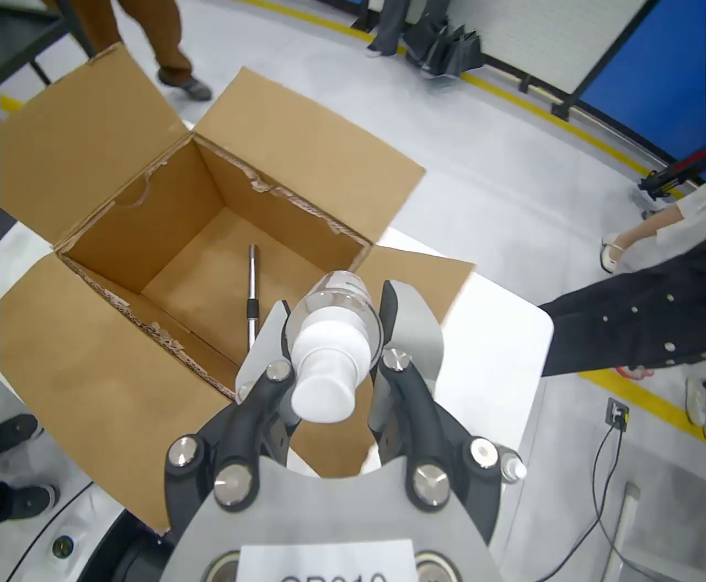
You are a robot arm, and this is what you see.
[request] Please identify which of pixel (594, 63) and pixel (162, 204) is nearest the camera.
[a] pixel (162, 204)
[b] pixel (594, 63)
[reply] a
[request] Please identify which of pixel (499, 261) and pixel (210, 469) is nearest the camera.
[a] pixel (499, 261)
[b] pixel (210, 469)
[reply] b
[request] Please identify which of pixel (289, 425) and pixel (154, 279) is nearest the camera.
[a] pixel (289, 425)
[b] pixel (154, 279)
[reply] a
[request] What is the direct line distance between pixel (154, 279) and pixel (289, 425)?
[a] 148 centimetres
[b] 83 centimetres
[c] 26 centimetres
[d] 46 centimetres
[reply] d
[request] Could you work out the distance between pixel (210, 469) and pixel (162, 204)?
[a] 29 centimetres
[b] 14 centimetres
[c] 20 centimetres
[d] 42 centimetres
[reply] d
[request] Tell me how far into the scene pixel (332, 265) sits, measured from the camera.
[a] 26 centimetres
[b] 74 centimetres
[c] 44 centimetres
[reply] c
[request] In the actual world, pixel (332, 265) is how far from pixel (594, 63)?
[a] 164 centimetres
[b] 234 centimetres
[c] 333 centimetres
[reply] b
